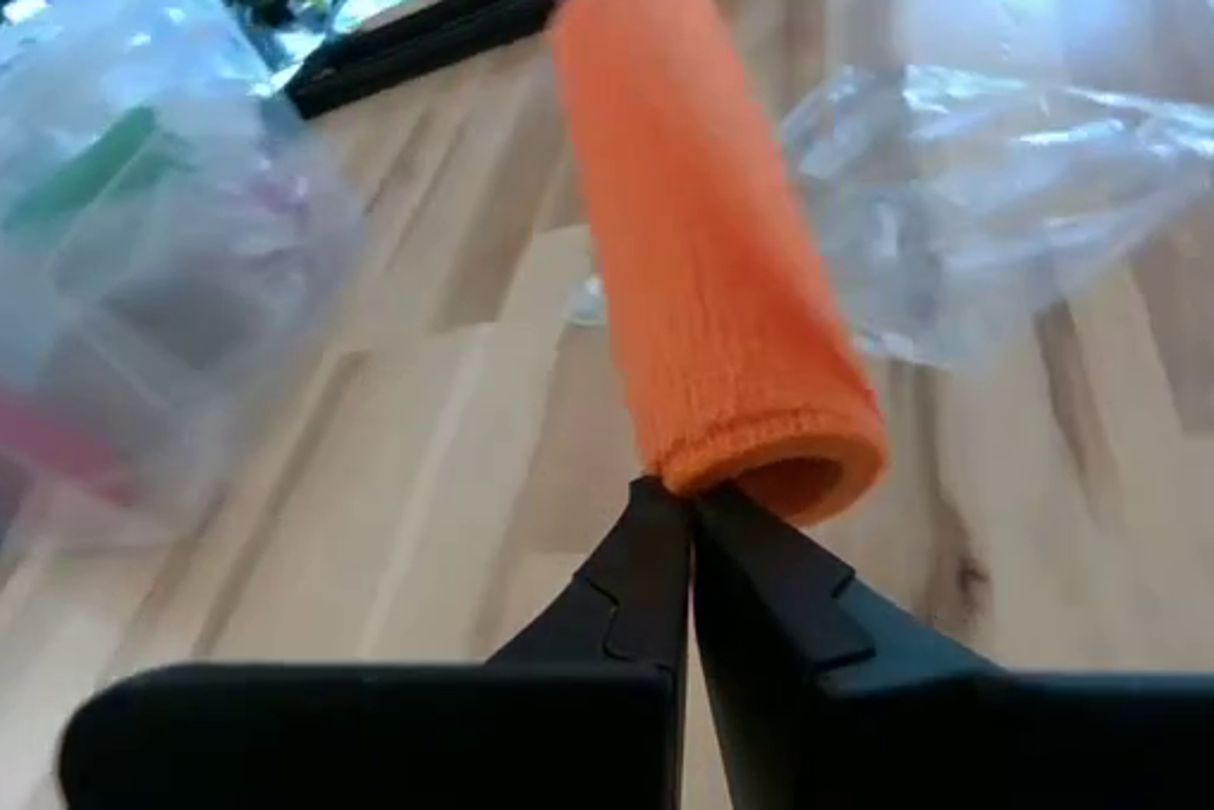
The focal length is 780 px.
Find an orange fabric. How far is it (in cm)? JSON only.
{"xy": [751, 405], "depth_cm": 10.8}
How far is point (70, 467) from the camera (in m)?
0.315
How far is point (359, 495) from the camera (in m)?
0.300
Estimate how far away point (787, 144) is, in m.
0.324
